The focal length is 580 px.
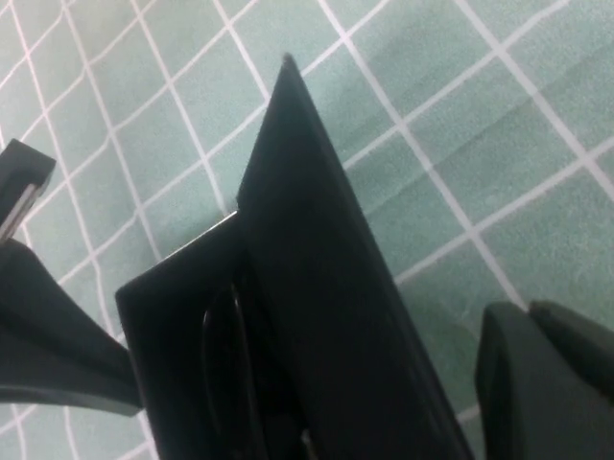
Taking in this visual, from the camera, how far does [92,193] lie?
0.303 metres

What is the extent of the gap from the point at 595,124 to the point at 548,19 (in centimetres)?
4.2

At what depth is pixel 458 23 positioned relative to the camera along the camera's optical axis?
0.218 metres

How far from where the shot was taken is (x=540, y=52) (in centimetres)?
20.0

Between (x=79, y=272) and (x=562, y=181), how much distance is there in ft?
0.747

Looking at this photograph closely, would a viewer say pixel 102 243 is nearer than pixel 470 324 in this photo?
No

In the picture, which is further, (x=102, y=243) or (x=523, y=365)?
(x=102, y=243)

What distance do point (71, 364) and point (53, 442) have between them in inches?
3.68

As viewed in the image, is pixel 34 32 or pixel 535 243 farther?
pixel 34 32

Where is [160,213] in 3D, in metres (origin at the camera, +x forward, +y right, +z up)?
(0.275, -0.068, 0.014)

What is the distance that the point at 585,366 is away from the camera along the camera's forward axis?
0.285 feet

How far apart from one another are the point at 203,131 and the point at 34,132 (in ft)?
0.431

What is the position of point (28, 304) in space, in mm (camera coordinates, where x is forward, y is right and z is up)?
(207, -98, -22)

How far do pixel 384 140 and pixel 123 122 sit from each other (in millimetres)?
149

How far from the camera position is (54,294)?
21.8cm

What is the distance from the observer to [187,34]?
11.51 inches

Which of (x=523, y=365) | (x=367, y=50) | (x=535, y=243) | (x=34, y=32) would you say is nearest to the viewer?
(x=523, y=365)

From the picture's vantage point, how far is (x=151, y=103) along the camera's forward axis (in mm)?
295

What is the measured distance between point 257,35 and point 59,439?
0.690 ft

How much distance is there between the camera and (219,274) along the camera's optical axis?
0.214 metres

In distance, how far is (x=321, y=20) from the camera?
25.0cm

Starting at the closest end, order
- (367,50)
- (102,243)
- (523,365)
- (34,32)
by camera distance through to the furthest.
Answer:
(523,365)
(367,50)
(102,243)
(34,32)

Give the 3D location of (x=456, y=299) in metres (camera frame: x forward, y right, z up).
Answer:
(0.197, 0.051, -0.019)
